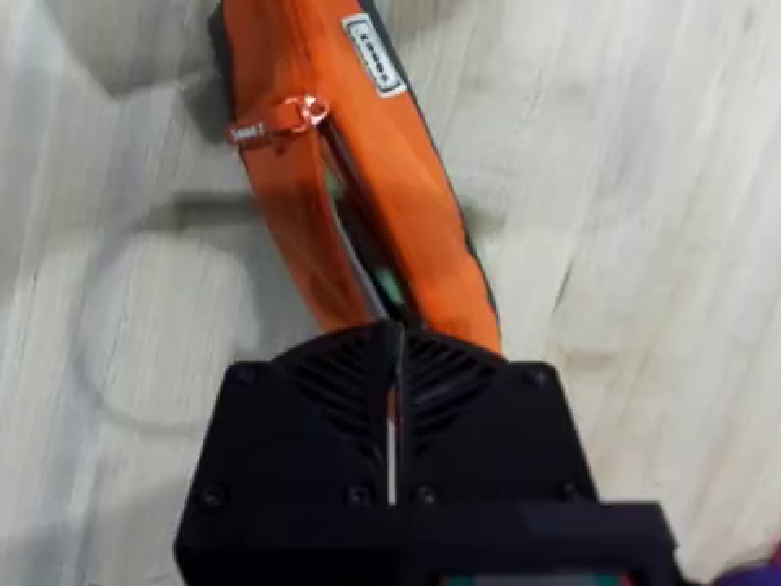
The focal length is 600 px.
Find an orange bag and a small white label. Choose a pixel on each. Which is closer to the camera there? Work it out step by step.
Orange bag: pixel (349, 178), depth: about 22.8 cm
Small white label: pixel (363, 33), depth: about 26.0 cm
Comparison: 22.8 < 26.0
Answer: orange bag
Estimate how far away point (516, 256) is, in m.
0.335
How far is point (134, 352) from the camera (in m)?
0.316
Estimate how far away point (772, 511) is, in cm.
39.5
